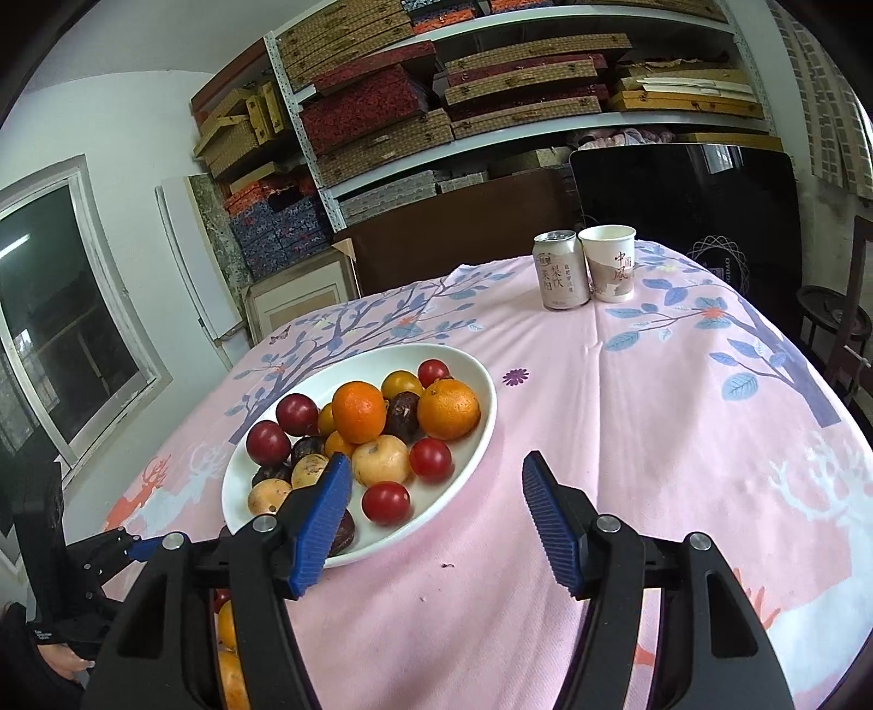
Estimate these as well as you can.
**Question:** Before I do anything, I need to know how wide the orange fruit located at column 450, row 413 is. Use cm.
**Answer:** The real-world width of the orange fruit located at column 450, row 413 is close to 4.7 cm.

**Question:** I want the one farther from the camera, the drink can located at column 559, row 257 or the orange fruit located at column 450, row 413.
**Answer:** Between the orange fruit located at column 450, row 413 and the drink can located at column 559, row 257, the one that lies farther from the camera is the drink can.

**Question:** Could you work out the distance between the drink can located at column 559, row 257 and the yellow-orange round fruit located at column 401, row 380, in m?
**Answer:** A string stretched from the drink can located at column 559, row 257 to the yellow-orange round fruit located at column 401, row 380 would measure 0.234 m.

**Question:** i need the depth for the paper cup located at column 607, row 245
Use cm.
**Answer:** The depth of the paper cup located at column 607, row 245 is 32.6 cm.

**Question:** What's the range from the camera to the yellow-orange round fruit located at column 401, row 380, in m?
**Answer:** The camera is separated from the yellow-orange round fruit located at column 401, row 380 by 0.293 m.

